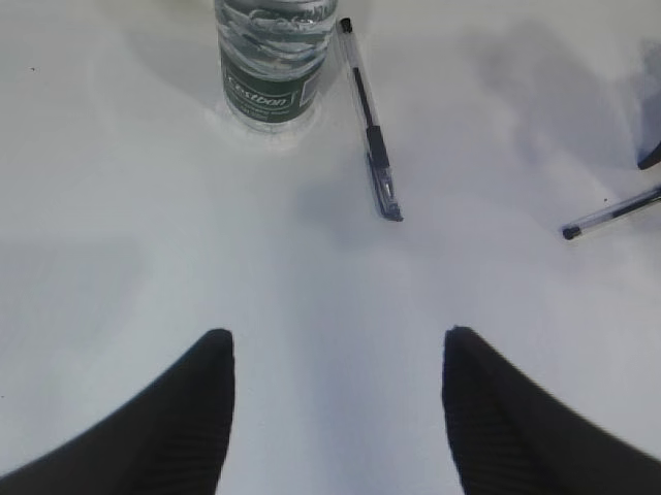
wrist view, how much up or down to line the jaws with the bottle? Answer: 7.0 centimeters up
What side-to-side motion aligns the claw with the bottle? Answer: 3.1 centimeters left
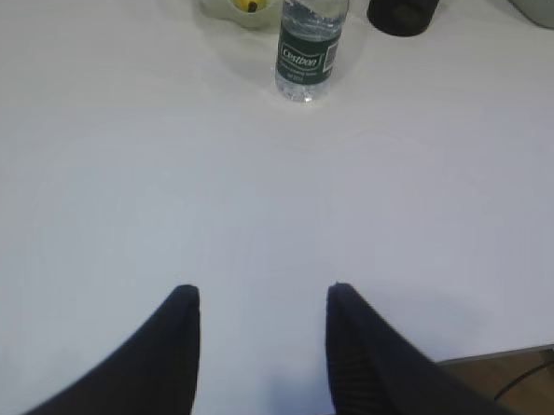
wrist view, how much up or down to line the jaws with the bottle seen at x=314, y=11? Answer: 7.9 centimeters up
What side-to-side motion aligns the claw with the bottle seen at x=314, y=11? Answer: 4.8 centimeters right
